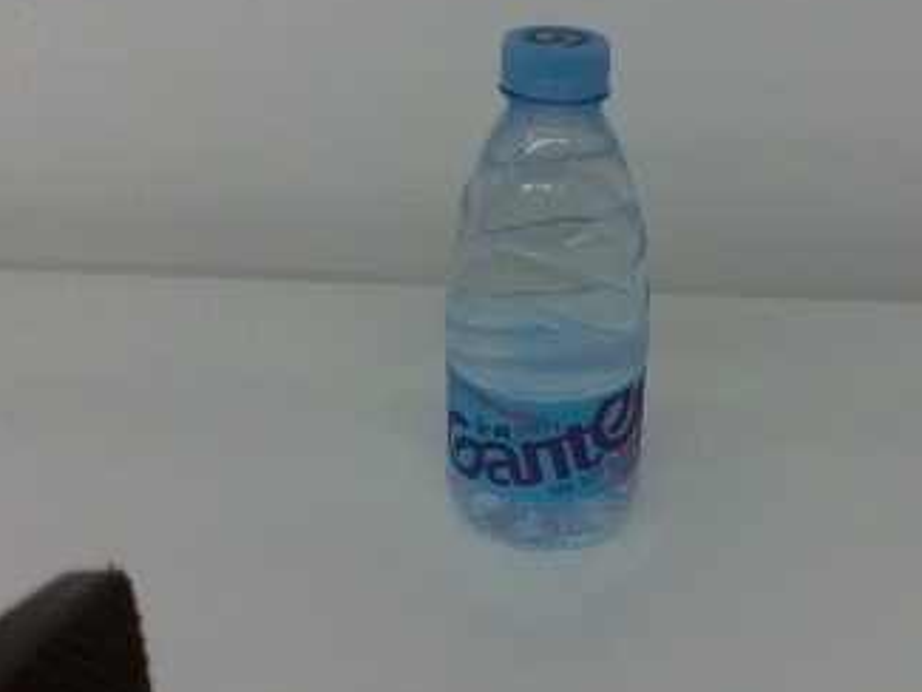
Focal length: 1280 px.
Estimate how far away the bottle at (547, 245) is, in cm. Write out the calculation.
Actual size ≈ 16.8 cm
Edge pixels: (547, 26), (547, 548)
Size in the image = 548 - 26 = 522 px
Depth = focal length * actual size / size in the image = 1280 * 16.8 / 522 = 41.2 cm
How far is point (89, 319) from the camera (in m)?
0.571
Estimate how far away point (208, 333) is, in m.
0.564
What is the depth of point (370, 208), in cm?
65.2
